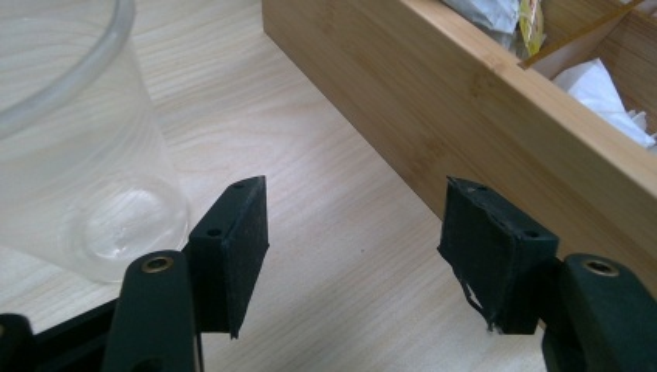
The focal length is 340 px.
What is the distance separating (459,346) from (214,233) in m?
0.11

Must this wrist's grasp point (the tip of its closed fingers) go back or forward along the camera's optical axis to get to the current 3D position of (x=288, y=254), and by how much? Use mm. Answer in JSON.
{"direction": "forward", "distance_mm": 29}

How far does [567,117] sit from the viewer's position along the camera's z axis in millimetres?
94

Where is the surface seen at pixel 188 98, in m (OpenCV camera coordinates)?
(-0.077, -0.048, 0.184)

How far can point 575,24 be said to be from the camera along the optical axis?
0.14 metres

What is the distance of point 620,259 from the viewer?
0.318ft

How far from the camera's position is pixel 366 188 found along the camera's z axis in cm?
16.3

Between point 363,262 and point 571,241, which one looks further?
point 363,262

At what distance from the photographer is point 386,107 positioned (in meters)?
0.15

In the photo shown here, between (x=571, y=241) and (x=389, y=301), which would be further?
(x=389, y=301)

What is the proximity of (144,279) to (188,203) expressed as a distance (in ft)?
0.31

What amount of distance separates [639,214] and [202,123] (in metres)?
0.18

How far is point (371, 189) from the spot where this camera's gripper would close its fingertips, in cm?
5.1

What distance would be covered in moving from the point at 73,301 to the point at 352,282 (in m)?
0.11

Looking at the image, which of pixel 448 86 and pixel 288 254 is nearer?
pixel 448 86

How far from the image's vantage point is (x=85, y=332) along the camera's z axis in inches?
2.39

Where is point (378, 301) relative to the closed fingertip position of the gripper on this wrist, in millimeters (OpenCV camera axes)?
(11, 39, 22)

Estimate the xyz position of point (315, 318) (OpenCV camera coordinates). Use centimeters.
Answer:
(-0.5, 5.1, 13.0)

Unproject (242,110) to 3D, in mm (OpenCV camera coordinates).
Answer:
(-47, -41, 182)

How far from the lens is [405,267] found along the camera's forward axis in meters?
0.14

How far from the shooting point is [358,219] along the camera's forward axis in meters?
0.15

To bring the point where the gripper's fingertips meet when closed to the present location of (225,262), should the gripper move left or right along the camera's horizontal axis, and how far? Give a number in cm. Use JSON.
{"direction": "left", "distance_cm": 3.1}

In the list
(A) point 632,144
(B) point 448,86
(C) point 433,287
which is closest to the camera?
(A) point 632,144

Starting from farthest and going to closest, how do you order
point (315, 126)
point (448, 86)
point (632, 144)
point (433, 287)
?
1. point (315, 126)
2. point (433, 287)
3. point (448, 86)
4. point (632, 144)

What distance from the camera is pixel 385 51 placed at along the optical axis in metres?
0.14

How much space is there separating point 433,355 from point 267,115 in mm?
137
